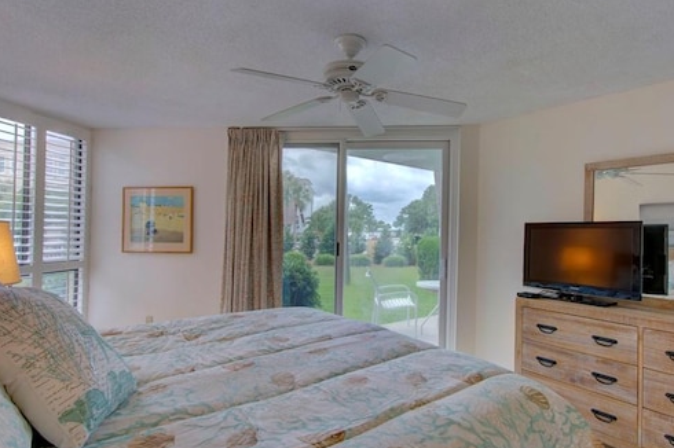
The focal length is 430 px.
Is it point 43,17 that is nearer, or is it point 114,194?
point 43,17

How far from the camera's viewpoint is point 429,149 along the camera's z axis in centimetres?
401

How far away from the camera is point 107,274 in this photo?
454 cm

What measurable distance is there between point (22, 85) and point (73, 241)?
1.73m

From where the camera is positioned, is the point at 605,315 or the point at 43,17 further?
the point at 605,315

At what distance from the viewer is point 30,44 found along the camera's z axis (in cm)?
242

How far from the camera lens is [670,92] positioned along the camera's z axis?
257cm

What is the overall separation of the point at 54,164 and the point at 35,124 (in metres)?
0.40

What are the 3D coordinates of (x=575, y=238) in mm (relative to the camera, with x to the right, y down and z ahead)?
(1676, 100, 2870)

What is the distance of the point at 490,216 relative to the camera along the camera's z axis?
3762 millimetres

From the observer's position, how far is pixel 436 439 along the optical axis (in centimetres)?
110

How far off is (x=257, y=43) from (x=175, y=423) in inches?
72.0

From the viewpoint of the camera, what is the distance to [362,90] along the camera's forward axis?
214cm

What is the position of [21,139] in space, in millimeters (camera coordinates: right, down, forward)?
(-2630, -715, 3738)

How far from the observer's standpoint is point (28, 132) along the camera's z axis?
12.5 feet

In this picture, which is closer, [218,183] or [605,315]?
[605,315]

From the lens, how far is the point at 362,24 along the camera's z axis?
1961 millimetres

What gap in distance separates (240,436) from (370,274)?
309 cm

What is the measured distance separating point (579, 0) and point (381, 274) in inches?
114

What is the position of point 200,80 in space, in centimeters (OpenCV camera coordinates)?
(-91, -97, 290)

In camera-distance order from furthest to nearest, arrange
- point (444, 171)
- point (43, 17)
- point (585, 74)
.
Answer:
point (444, 171), point (585, 74), point (43, 17)

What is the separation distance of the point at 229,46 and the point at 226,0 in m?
0.47

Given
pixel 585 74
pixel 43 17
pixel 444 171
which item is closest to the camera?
pixel 43 17
